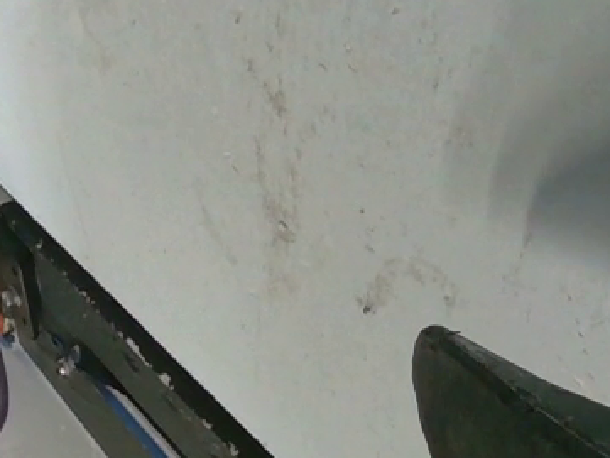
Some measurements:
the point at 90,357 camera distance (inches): 15.1
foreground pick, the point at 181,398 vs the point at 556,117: point at 556,117
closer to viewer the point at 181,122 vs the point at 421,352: point at 421,352
